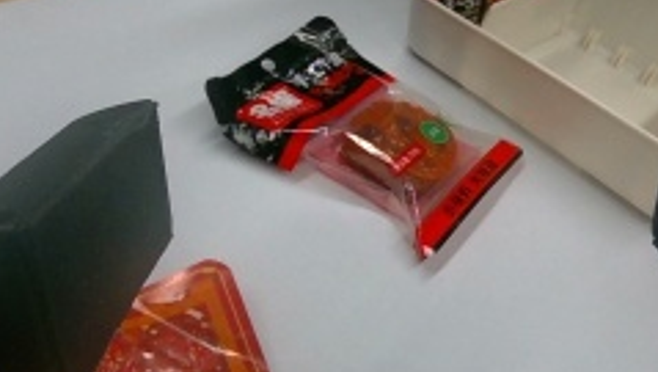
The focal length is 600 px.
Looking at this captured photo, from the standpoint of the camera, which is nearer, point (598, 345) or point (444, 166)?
point (598, 345)

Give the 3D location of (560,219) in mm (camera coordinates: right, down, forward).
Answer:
(125, 18, 314)

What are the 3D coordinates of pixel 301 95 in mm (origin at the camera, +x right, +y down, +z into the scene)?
(-15, -52, 343)

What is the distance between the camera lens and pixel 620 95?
1.301 feet

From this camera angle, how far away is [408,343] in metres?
0.26

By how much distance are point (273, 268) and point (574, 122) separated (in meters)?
0.18

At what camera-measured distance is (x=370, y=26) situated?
16.68 inches

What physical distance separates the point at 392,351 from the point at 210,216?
4.21 inches

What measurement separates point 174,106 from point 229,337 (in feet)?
0.50

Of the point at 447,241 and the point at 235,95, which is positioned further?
the point at 235,95

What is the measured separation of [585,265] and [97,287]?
0.883 feet

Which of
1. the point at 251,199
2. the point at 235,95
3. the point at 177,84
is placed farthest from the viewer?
the point at 177,84

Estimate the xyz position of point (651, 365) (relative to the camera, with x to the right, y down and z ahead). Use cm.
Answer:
(14.4, 8.0, 25.9)

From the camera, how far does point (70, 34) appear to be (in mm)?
376

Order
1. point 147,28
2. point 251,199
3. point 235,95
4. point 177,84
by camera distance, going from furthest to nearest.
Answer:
point 147,28 > point 177,84 > point 235,95 > point 251,199

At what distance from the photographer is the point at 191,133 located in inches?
12.90

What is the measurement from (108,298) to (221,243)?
0.20 meters

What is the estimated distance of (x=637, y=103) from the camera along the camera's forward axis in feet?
1.28

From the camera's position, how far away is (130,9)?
401 mm

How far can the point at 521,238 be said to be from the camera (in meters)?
0.30

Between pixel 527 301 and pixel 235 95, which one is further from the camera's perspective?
pixel 235 95

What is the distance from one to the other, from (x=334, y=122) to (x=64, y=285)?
25.3 centimetres

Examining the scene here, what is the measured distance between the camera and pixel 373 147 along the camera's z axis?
0.30 metres
